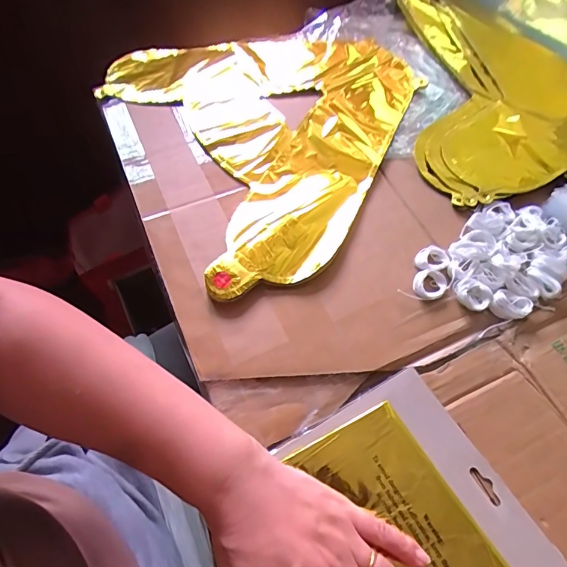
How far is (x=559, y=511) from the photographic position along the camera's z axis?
0.302m

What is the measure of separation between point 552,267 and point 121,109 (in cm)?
50.8

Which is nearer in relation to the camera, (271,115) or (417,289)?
(417,289)

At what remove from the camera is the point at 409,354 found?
363 millimetres

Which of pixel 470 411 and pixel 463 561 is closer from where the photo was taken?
pixel 463 561

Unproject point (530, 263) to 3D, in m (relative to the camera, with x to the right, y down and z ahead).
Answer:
(0.232, -0.018, 0.404)

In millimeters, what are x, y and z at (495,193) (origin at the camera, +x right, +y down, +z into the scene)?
(222, -94, 450)

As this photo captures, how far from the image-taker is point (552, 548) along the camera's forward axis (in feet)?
0.940

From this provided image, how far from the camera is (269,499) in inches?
10.43

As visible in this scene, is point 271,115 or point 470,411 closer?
point 470,411

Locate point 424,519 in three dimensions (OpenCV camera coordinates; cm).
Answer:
(9.7, 16.2, 29.6)

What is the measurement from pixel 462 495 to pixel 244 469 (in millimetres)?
163

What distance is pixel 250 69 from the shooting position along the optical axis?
57.5cm

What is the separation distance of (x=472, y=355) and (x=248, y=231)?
0.754 feet

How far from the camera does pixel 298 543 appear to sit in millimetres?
254

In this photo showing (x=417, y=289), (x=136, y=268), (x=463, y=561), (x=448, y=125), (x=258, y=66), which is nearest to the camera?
(x=463, y=561)

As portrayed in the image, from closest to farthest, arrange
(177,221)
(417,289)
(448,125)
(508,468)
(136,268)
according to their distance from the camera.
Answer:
(508,468) < (417,289) < (177,221) < (448,125) < (136,268)

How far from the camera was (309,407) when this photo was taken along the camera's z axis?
34.4 centimetres

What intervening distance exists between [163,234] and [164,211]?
3.4 centimetres

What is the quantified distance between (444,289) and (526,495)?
16.9cm

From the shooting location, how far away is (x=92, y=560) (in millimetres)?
330

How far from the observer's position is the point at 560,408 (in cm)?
34.1

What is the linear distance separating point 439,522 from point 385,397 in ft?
0.298
